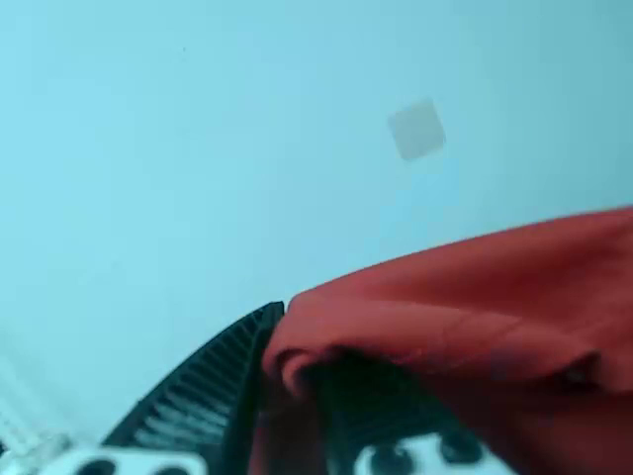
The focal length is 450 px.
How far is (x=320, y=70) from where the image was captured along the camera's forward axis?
0.531 metres

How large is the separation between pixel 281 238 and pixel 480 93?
30.3 centimetres

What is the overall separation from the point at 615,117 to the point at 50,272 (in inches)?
28.02

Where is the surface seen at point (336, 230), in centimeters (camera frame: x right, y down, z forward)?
(2.8, -1.1, 56.3)

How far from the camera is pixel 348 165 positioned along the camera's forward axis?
1.812 ft

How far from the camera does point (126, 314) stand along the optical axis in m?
0.548

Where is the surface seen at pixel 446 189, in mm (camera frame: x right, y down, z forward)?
(168, -62, 568)

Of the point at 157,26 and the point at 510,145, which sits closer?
the point at 157,26

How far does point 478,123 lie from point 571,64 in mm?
125

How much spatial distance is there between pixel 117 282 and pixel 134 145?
0.539 ft

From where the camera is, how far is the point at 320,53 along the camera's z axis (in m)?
0.528

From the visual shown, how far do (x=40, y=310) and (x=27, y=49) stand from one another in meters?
0.298

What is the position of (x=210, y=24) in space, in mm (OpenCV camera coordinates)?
(-119, -243, 509)

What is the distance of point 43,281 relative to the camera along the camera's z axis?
0.532 m

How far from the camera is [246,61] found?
521 millimetres

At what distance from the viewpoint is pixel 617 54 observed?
0.535 meters

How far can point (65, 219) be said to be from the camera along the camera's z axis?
525 mm

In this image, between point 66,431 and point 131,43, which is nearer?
point 131,43

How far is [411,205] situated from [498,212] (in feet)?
0.369

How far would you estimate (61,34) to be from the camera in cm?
49.4
